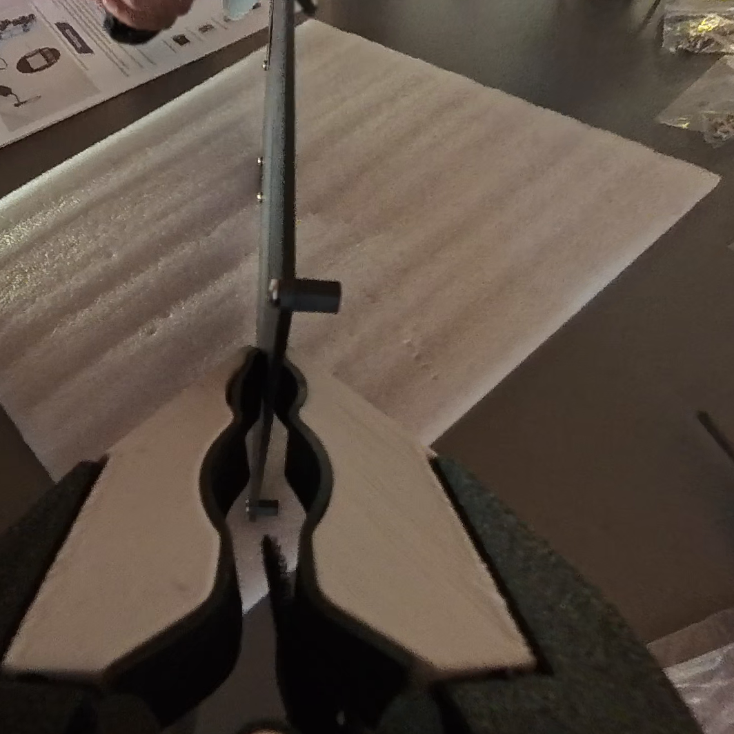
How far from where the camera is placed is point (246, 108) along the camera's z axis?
0.351 metres

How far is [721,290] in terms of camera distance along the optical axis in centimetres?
26.0

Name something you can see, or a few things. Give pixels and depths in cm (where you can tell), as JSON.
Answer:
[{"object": "plate", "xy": [277, 149]}, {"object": "dark table", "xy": [686, 392], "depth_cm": 23.1}, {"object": "printed leaflet", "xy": [12, 77], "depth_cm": 39.7}]

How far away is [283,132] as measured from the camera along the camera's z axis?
0.109m

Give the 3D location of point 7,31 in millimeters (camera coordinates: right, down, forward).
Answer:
(-301, -276, 435)

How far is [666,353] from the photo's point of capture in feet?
0.790

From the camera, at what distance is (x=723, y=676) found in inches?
6.79

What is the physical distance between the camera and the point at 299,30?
40.6 centimetres

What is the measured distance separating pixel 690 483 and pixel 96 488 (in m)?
0.197

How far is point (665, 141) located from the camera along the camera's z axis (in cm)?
31.8

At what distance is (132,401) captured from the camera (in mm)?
223

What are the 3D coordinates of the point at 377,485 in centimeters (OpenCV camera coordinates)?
(0.0, 1.9, 9.0)
